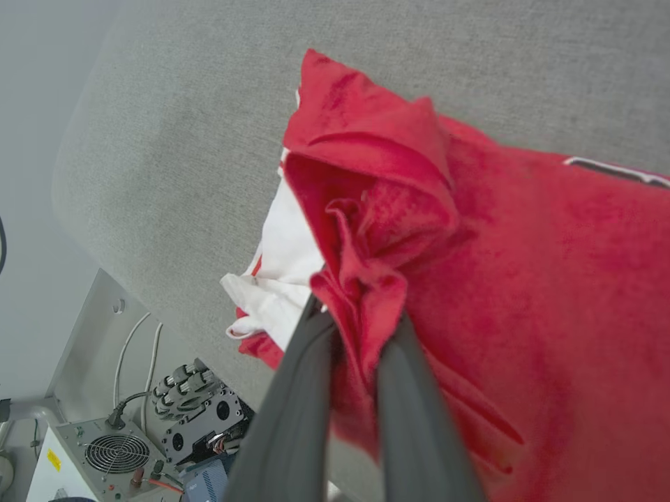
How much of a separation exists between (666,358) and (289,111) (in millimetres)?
231

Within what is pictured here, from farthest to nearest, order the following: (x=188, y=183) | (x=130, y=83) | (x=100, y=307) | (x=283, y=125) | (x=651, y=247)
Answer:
1. (x=100, y=307)
2. (x=130, y=83)
3. (x=188, y=183)
4. (x=283, y=125)
5. (x=651, y=247)

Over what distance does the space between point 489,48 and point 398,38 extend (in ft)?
0.183

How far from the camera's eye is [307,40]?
0.774 feet

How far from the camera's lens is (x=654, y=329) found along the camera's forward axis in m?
0.117

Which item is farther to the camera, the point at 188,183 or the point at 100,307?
the point at 100,307

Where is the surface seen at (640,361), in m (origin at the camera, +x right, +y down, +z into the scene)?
(0.112, 0.041, 0.118)

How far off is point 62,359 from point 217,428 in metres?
0.735

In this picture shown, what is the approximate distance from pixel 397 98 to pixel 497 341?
0.405 feet

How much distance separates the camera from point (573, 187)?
0.445 feet

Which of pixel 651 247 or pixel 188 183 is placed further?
pixel 188 183

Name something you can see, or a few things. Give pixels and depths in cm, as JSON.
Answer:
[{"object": "fan-vented box", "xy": [113, 453], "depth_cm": 67.7}]

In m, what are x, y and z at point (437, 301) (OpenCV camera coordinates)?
(0.045, 0.022, 0.149)

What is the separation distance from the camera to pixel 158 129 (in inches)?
12.34

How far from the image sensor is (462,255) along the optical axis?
5.76 inches

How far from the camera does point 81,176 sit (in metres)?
0.390

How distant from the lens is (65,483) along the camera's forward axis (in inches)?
25.13

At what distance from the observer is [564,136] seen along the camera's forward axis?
0.144 metres
